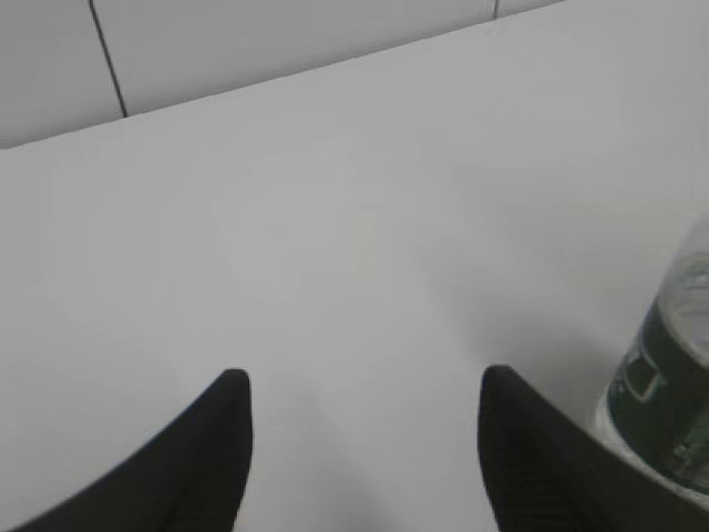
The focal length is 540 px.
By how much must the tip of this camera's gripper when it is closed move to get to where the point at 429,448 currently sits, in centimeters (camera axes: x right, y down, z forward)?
(3.5, 6.9, 16.1)

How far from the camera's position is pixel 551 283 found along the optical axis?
0.361m

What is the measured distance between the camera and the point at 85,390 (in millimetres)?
300

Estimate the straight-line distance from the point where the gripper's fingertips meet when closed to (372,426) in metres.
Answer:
0.179

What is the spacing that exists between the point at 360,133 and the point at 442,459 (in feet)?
0.960

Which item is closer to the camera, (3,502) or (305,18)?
(3,502)

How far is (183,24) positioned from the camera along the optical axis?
495mm

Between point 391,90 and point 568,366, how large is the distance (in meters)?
0.325

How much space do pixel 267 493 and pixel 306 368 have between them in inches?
2.76

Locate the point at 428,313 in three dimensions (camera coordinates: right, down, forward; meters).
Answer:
(0.044, 0.039, 0.340)

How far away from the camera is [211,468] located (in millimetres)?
91

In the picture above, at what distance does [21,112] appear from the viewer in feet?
1.508

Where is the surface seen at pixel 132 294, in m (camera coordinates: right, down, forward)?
(-0.142, 0.027, 0.345)

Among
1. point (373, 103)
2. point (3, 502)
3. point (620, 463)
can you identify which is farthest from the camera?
point (373, 103)

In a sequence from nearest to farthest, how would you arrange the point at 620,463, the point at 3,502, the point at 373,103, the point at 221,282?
the point at 620,463, the point at 3,502, the point at 221,282, the point at 373,103

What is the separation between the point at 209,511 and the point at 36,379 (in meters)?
0.262

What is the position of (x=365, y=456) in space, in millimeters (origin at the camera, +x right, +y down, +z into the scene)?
(4, 105, 278)

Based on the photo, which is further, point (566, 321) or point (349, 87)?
point (349, 87)

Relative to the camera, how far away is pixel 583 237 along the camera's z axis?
0.393m

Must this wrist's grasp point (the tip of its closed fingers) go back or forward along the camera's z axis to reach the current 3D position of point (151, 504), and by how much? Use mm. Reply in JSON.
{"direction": "back", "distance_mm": 49}

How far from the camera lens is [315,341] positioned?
325 mm

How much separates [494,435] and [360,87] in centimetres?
47.4

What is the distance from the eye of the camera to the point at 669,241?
0.395 metres

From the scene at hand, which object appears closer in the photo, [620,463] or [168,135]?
[620,463]

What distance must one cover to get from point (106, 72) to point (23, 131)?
86 mm

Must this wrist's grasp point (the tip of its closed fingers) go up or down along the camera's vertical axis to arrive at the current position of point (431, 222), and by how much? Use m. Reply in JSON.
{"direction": "up", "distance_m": 0.053}

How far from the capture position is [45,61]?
17.63 inches
